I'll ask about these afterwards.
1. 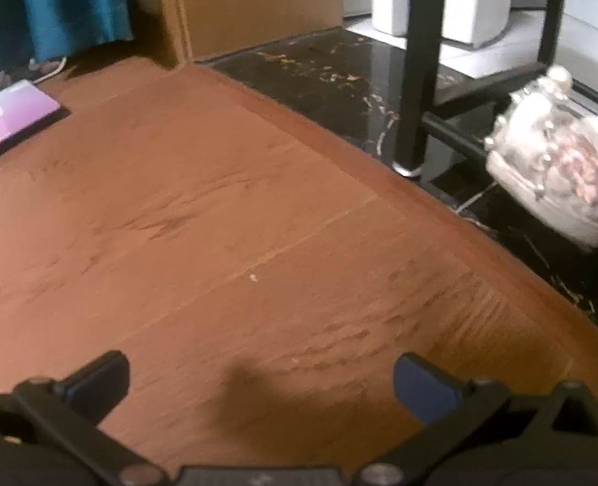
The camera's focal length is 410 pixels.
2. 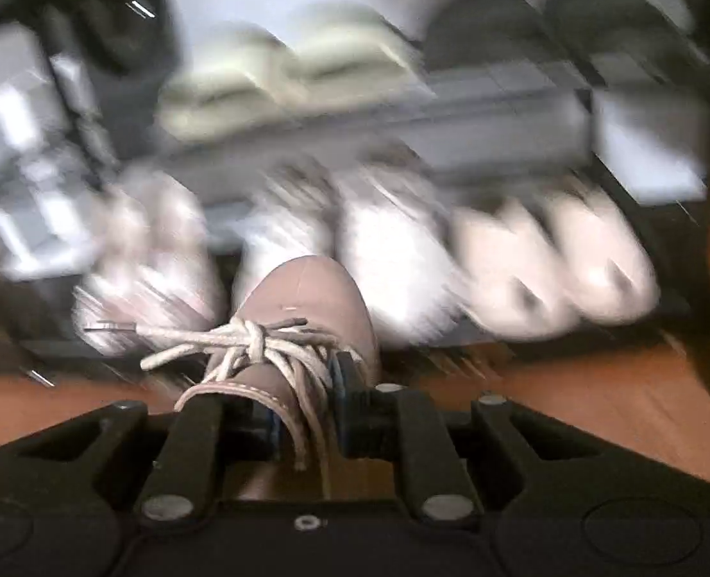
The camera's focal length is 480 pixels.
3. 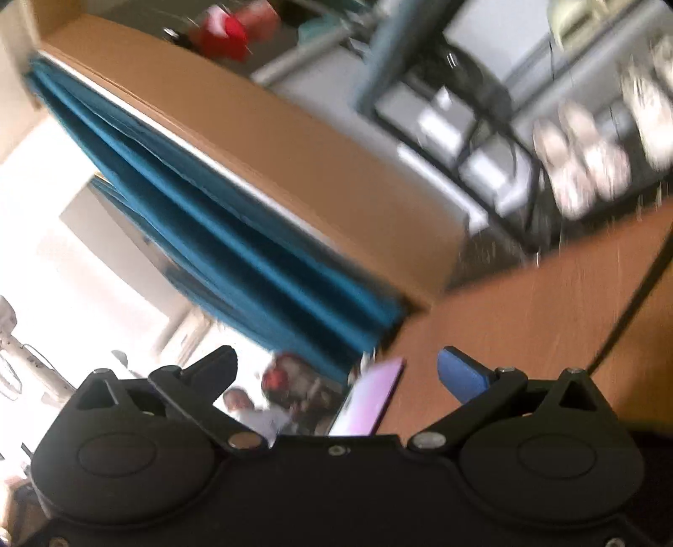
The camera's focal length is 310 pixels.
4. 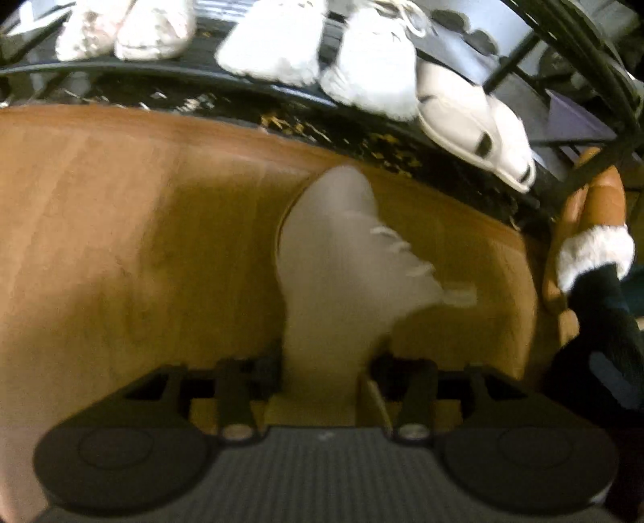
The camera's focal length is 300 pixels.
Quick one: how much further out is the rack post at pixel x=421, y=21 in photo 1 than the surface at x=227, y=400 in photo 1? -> 47 millimeters
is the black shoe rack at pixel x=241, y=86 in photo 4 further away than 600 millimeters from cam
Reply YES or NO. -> NO
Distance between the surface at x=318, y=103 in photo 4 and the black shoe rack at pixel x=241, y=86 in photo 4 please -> 75 millimeters
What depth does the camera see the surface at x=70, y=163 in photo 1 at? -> 390 millimeters
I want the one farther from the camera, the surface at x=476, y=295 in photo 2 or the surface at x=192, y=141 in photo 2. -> The surface at x=476, y=295 in photo 2
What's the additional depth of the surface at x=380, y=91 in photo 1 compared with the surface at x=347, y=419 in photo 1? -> 276 millimeters
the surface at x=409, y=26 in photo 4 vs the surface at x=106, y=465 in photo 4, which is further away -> The surface at x=409, y=26 in photo 4
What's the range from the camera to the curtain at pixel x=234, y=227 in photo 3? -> 943 millimeters
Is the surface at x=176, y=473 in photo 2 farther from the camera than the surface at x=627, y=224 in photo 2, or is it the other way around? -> The surface at x=627, y=224 in photo 2
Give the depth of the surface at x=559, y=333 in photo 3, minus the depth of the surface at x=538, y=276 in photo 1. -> 135 millimeters
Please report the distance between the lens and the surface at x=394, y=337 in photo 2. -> 399 millimeters
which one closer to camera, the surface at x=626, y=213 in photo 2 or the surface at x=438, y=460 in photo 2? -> The surface at x=438, y=460 in photo 2
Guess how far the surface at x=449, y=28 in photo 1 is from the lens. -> 609 millimeters
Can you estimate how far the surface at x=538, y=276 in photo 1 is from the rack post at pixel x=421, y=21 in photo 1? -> 206 millimeters
